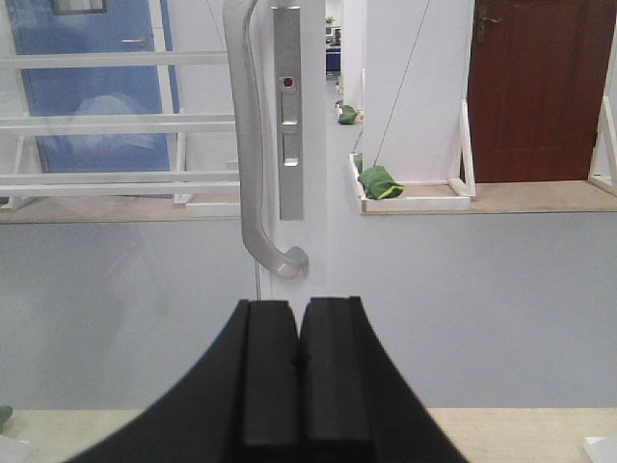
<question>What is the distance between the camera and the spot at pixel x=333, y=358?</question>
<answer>4 inches</answer>
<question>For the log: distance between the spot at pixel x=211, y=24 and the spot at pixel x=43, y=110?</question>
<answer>8 inches</answer>
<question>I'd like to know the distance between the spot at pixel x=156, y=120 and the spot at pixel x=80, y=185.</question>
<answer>5 inches</answer>
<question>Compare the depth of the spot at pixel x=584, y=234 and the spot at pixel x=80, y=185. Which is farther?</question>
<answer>The spot at pixel x=584, y=234</answer>
